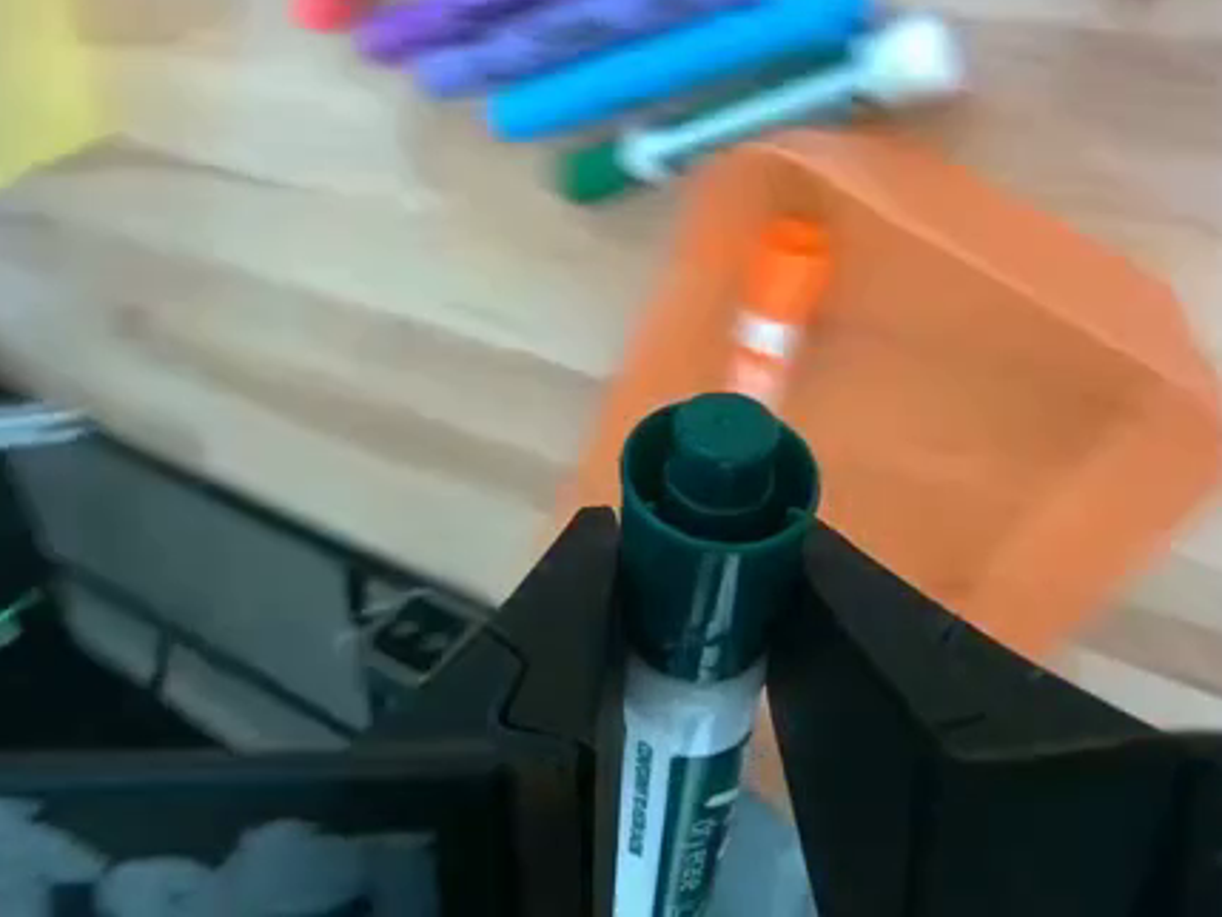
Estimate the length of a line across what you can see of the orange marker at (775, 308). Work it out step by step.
Real span ≈ 2.1 cm
Opposite edges: (745, 297), (809, 321)
Span in the image = √((809 − 745)² + (321 − 297)²) = 68 px
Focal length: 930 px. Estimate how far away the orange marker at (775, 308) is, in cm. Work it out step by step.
Depth = focal length × real span / span in the image = 930 × 2.1 / 68 = 28.7 cm
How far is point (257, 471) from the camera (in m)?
0.49
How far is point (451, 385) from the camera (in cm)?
38.2
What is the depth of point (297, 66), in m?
0.35
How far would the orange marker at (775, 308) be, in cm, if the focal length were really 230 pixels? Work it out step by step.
Depth = focal length × real span / span in the image = 230 × 2.1 / 68 = 7.1 cm
